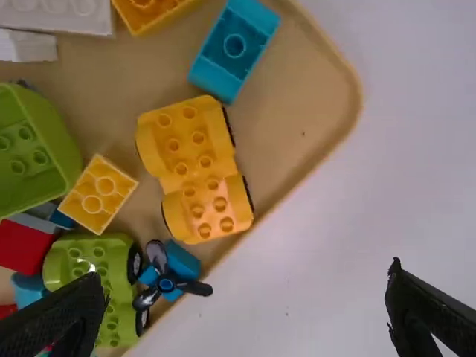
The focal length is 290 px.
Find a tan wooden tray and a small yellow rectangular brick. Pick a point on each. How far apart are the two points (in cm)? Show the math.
Tan wooden tray: at (356, 97), depth: about 20.3 cm
Small yellow rectangular brick: at (99, 195), depth: about 19.2 cm
Offset in the image plane: about 18.8 cm
Depth offset = 20.3 - 19.2 = 1.1 cm
Total distance = sqrt(offset in the image plane^2 + depth offset^2) = sqrt(18.8^2 + 1.1^2) = 18.8 cm
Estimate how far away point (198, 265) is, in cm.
22.8
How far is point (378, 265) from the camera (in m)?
0.250
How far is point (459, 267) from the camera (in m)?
0.256
